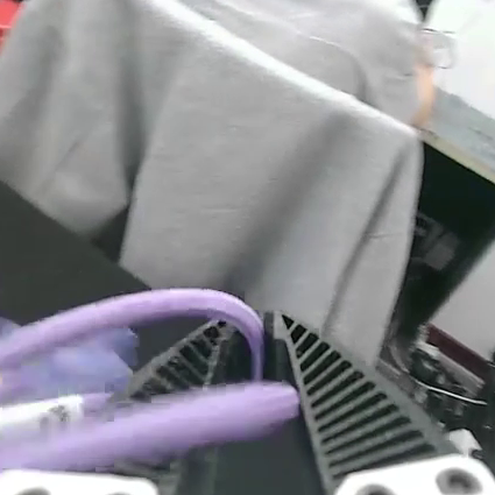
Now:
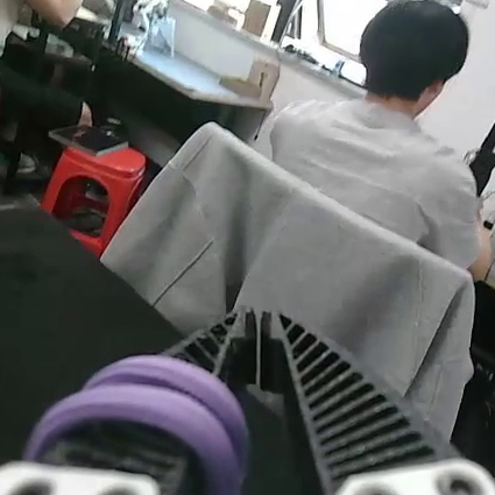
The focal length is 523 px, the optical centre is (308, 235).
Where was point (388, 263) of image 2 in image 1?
[320, 125]
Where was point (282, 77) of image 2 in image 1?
out of view
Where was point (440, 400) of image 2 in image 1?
[380, 274]
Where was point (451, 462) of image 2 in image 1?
on the gripper
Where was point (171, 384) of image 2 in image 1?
on the gripper
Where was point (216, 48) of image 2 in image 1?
out of view
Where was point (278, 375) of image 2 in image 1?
on the gripper
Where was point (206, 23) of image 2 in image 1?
out of view
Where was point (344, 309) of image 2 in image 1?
[269, 184]
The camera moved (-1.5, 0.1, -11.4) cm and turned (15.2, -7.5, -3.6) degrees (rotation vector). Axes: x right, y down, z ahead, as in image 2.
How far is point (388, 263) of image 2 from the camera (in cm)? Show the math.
Same point in image 1: (320, 125)
Lens distortion: small
With the camera's turn undone = (320, 125) rotated by (-15.2, 7.5, 3.6) degrees = (391, 268)
Disparity in y = 268 − 263 = 5 px, too small to triangulate
Depth by eye ≈ 69.6 cm
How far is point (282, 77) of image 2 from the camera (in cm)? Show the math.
Same point in image 1: out of view, so can't triangulate
Depth by eye ≈ 264.7 cm
